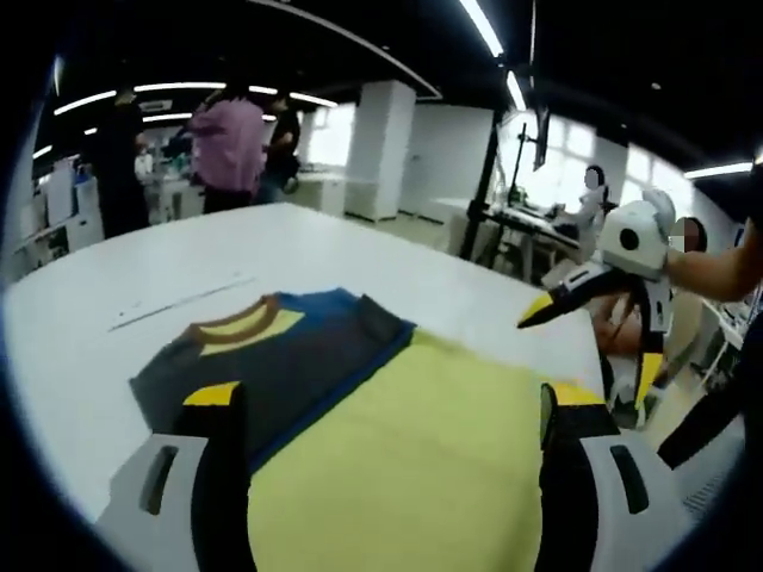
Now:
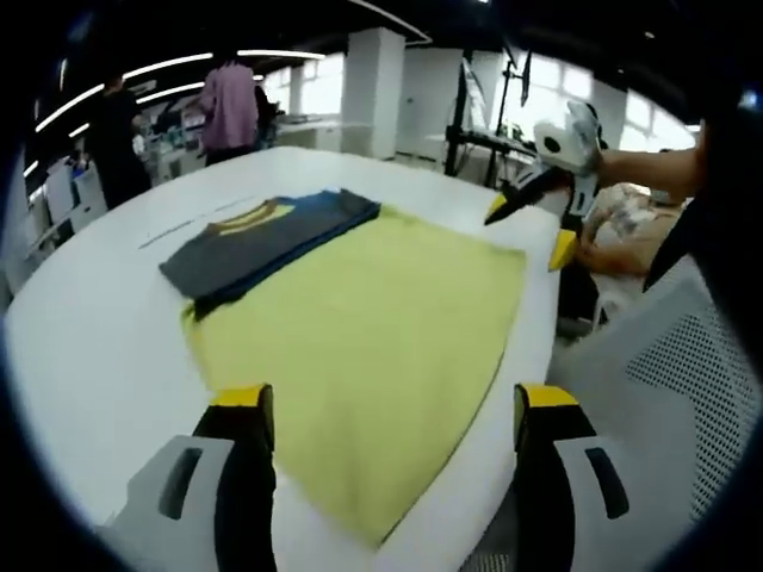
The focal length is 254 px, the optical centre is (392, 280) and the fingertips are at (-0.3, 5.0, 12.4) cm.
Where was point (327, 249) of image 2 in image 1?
[349, 407]
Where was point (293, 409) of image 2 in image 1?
out of view
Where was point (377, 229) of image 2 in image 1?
[409, 365]
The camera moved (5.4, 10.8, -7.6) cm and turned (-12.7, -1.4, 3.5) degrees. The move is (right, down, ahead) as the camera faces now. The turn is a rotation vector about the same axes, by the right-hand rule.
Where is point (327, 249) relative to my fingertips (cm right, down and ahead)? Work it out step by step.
Match in image 1: (349, 407)
Lens distortion: too large to triangulate
Depth ≈ 30.2 cm
Right of the camera ≈ -7.9 cm
Down from the camera ≈ -3.7 cm
Offset = (right, down, depth) - fingertips = (-7.9, -3.7, 30.2) - (-0.3, 5.0, 12.4) = (-7.6, -8.7, 17.8) cm
Between the fingers? no
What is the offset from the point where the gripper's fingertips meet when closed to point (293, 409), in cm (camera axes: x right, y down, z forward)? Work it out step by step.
Match in image 1: out of view, so can't triangulate
Depth ≈ 14.4 cm
Right of the camera ≈ -6.5 cm
Down from the camera ≈ 8.6 cm
Offset = (right, down, depth) - fingertips = (-6.5, 8.6, 14.4) - (-0.3, 5.0, 12.4) = (-6.2, 3.6, 2.0) cm
Between the fingers? no
